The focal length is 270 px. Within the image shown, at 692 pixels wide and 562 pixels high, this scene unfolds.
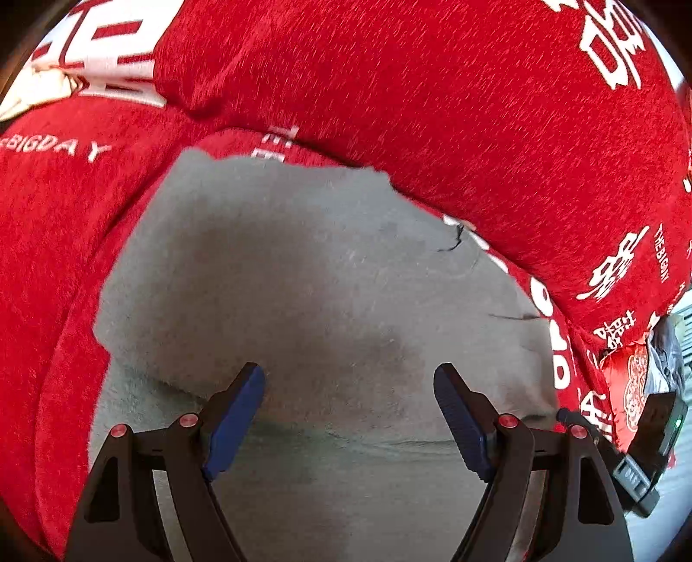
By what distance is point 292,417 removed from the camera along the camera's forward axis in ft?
0.39

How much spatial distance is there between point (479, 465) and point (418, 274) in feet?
0.56

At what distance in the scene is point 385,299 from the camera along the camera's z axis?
0.18 metres

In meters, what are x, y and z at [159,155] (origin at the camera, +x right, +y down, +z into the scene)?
(-0.182, -0.134, 0.184)

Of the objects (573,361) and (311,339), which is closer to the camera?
(311,339)

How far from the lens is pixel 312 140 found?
232 millimetres

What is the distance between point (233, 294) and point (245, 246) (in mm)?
32

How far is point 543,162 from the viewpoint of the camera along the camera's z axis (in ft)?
0.65

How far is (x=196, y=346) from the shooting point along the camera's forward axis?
0.11 m

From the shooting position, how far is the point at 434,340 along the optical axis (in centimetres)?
18.9

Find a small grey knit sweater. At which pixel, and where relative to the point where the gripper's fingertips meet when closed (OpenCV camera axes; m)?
(311, 281), offset (-0.022, -0.043, 0.030)

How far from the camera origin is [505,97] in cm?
15.8

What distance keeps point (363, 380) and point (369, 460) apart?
0.05m

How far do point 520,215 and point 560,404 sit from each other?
27.3cm

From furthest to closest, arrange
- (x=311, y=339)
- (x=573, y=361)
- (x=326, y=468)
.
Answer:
(x=573, y=361)
(x=311, y=339)
(x=326, y=468)

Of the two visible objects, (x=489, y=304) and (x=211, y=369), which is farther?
(x=489, y=304)

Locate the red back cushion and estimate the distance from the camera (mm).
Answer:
[433, 108], 183 mm

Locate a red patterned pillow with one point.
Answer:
(631, 388)

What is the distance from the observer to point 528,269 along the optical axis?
34.1 centimetres

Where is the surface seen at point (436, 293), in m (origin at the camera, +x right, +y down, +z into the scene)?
(0.074, -0.001, 0.216)
